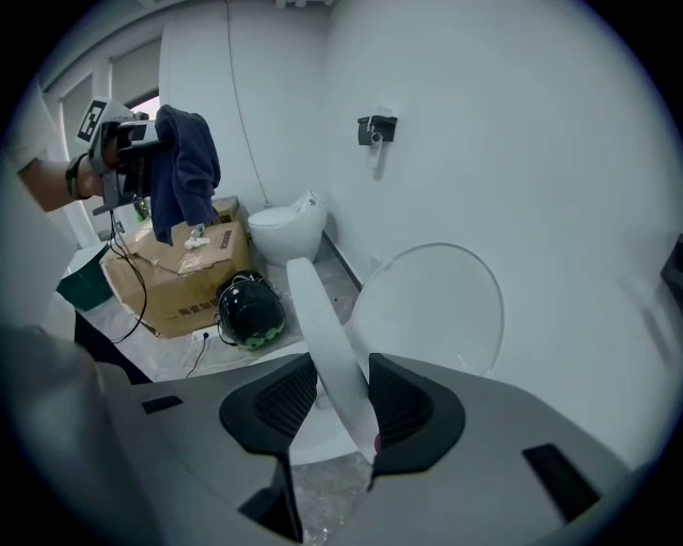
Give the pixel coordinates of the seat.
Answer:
(321,332)

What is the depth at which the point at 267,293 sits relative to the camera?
2.435 feet

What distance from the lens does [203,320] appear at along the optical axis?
29.88 inches

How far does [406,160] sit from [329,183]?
0.917 metres

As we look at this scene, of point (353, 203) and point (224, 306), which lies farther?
point (353, 203)

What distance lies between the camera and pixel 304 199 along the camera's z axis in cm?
106.5

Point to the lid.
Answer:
(432, 310)

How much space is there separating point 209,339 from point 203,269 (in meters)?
0.448

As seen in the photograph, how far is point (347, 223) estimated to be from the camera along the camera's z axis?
1160 mm

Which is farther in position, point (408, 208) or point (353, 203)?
point (353, 203)

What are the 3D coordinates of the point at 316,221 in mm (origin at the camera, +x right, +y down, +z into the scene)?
(-210, -404, 1167)

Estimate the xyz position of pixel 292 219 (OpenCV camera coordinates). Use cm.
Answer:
(-36.5, -39.7, 108.1)

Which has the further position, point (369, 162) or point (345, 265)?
point (345, 265)

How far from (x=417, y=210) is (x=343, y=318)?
76.4 centimetres

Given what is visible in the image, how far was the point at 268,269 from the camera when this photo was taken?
49.62 inches

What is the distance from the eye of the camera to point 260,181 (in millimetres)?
1326

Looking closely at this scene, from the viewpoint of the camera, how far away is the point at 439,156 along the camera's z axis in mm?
414

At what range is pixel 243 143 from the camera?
104.7cm

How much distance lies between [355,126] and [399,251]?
785 mm
